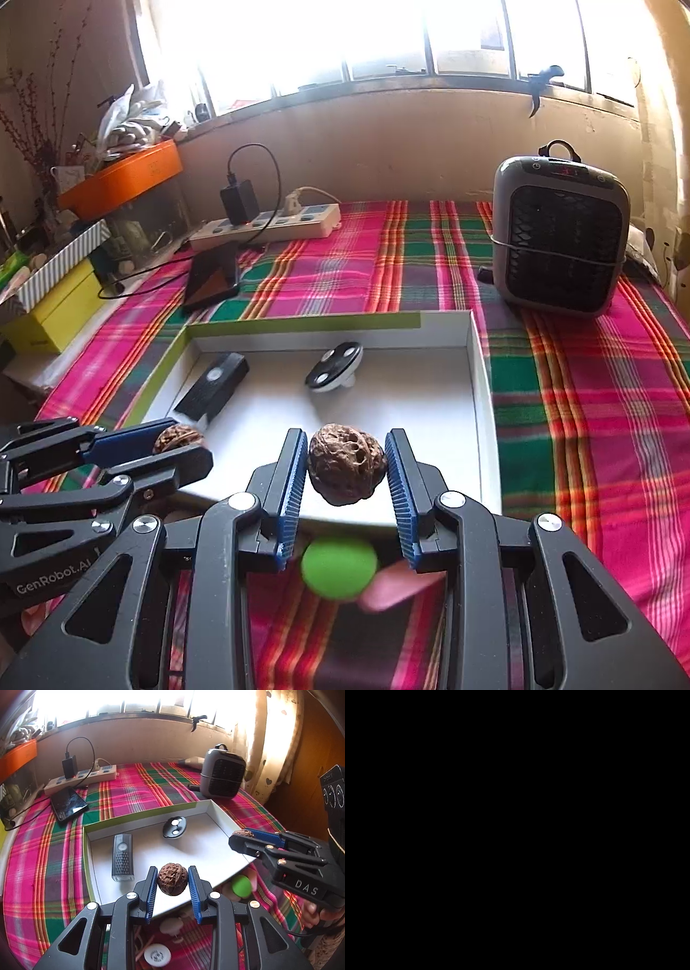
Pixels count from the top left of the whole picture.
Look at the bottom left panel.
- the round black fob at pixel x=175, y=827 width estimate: 3.8 cm
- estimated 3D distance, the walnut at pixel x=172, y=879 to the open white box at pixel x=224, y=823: 18.3 cm
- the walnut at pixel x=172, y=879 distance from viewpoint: 10.6 cm
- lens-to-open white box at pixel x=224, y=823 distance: 24.6 cm
